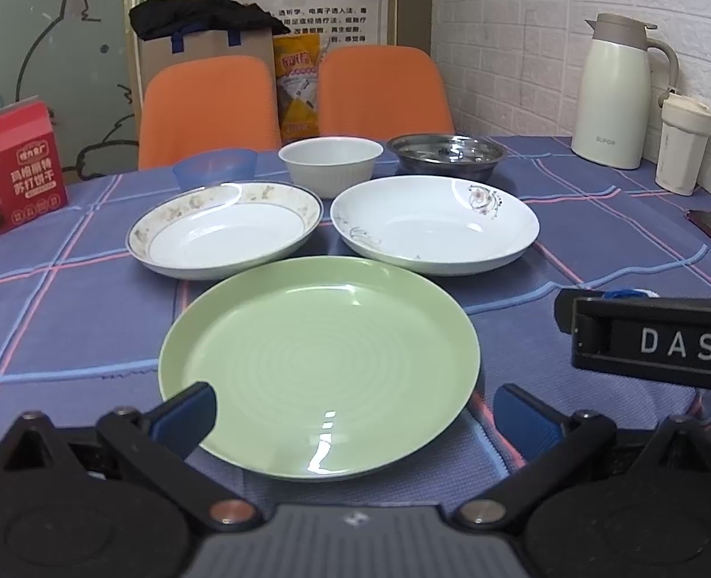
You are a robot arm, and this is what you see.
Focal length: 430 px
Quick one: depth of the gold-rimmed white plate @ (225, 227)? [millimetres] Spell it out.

Three hundred ninety-seven millimetres

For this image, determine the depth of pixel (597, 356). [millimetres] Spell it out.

Ninety-eight millimetres

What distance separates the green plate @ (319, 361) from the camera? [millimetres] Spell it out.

Two hundred forty-seven millimetres

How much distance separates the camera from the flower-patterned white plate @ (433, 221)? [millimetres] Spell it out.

Three hundred ninety-nine millimetres

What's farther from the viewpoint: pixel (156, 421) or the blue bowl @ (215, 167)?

The blue bowl @ (215, 167)

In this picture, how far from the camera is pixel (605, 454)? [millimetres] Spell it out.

Eighty-one millimetres

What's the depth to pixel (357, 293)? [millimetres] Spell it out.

Three hundred millimetres

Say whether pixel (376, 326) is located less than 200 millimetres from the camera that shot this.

No

